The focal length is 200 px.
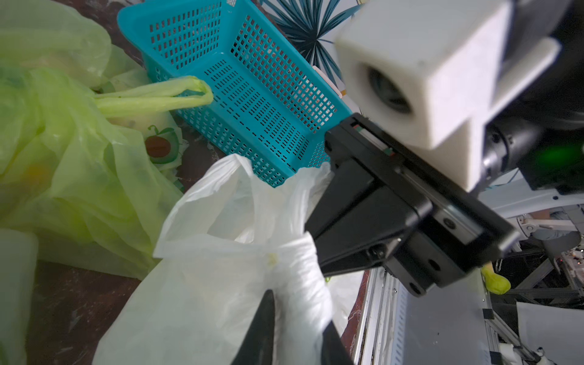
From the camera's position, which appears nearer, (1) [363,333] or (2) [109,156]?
(2) [109,156]

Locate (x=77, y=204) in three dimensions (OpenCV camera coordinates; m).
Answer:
(-0.168, 0.017, 0.160)

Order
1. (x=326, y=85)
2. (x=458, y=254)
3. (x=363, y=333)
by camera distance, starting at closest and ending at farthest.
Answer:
1. (x=458, y=254)
2. (x=363, y=333)
3. (x=326, y=85)

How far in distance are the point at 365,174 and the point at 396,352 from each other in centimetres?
48.0

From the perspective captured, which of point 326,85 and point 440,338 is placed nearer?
point 326,85

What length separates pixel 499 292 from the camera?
0.748m

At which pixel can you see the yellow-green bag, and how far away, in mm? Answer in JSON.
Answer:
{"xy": [78, 164], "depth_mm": 145}

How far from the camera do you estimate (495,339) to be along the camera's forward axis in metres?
0.657

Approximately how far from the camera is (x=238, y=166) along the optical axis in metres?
0.134

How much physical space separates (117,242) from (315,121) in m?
0.416

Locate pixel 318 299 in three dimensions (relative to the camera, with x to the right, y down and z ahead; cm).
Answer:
(1.0, 4.2, 7.8)

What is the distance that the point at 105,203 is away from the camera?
0.167 m

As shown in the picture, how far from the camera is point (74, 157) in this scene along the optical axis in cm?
14.2

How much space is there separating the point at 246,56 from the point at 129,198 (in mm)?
383

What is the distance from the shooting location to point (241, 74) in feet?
1.482

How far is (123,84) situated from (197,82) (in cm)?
7.7

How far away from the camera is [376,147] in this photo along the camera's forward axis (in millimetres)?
117

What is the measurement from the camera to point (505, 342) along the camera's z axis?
0.693 meters
